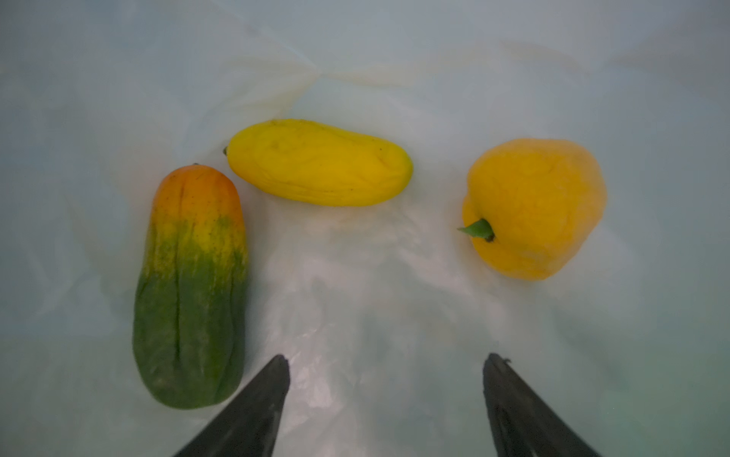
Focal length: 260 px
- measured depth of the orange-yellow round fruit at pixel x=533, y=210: 11.0 cm.
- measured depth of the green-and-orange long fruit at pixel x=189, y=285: 13.1 cm.
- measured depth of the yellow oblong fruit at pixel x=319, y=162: 14.4 cm.
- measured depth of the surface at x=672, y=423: 13.0 cm.
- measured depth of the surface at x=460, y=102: 20.6 cm.
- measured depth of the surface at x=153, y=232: 13.9 cm.
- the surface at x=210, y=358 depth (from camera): 12.8 cm.
